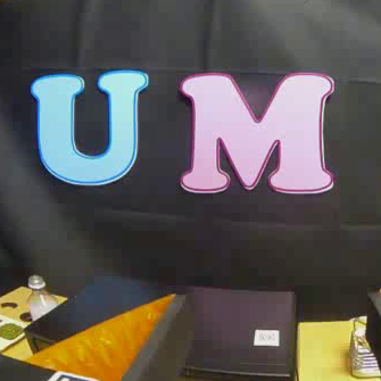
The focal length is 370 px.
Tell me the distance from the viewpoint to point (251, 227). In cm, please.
84.1cm
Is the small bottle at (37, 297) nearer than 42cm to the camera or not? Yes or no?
No
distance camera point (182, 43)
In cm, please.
82.1cm
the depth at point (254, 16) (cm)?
77.9cm
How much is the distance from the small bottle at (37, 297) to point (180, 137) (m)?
0.507m
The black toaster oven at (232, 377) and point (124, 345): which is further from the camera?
The black toaster oven at (232, 377)
